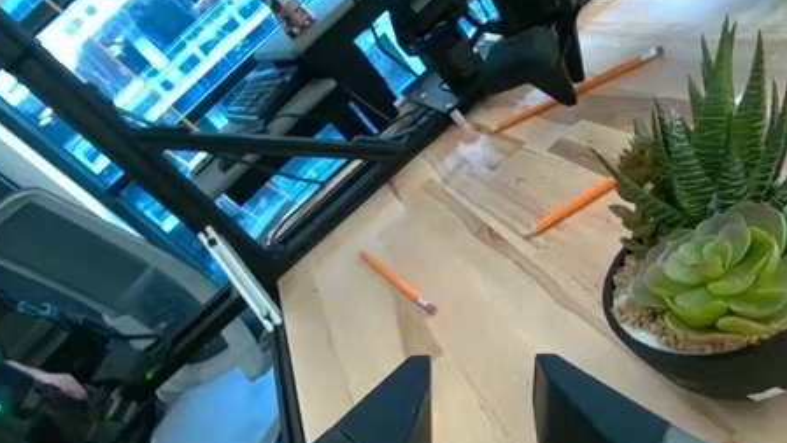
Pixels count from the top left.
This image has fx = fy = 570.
Starting from the centre of the picture, which direction leads toward the plant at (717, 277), right or left? right
Because of the plant, which side of the frame is the safe lane, right or left? left
